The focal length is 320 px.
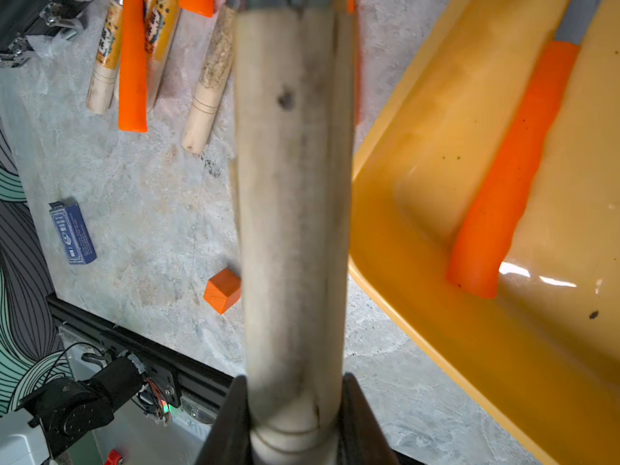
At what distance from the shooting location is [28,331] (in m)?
0.653

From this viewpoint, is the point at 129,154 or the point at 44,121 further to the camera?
the point at 44,121

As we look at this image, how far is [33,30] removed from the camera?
1.110ft

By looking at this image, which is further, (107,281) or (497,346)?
(107,281)

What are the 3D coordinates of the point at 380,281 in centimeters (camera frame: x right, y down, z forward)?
(4.3, 2.7, 20.1)

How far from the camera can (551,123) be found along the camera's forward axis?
182 mm

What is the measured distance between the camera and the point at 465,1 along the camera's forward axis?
0.132 metres

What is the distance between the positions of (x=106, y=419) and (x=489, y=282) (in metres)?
0.532

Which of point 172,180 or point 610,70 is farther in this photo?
point 172,180

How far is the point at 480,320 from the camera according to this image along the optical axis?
0.219 meters

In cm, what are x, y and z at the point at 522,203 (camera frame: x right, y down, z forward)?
(12.4, -1.7, 19.6)

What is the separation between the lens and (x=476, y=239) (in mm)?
209

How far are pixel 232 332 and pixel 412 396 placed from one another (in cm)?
21.2

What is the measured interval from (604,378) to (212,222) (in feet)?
1.109

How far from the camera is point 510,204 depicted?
0.197 metres

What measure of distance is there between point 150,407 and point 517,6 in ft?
2.183

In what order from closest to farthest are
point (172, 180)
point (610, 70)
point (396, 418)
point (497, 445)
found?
point (610, 70) → point (497, 445) → point (396, 418) → point (172, 180)

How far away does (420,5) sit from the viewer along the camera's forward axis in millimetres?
199

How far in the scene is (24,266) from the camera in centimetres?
62.7

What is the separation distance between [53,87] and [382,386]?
0.548 meters

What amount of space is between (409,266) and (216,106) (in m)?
0.211

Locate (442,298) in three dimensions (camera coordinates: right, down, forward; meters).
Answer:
(0.085, 0.039, 0.217)

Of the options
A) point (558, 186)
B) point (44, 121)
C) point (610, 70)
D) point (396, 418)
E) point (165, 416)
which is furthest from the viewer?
point (165, 416)
